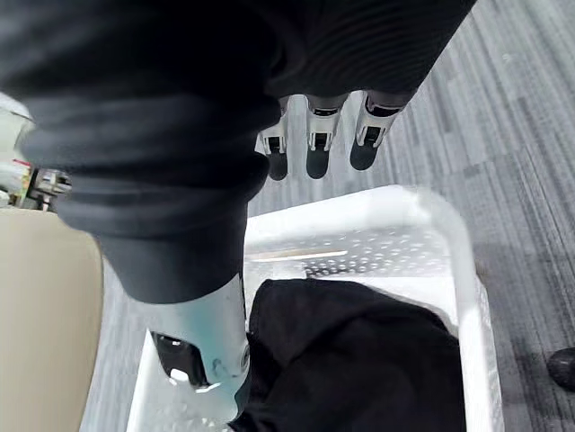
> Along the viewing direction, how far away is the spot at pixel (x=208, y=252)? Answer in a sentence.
Judging by eye, the spot at pixel (x=208, y=252) is 53 millimeters from the camera.
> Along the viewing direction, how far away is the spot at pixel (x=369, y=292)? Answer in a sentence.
Judging by eye, the spot at pixel (x=369, y=292) is 261 millimeters from the camera.
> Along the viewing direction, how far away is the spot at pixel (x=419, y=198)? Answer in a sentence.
Judging by eye, the spot at pixel (x=419, y=198) is 175 millimeters from the camera.
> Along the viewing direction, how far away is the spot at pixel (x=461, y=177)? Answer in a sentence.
Judging by eye, the spot at pixel (x=461, y=177) is 606 millimeters from the camera.
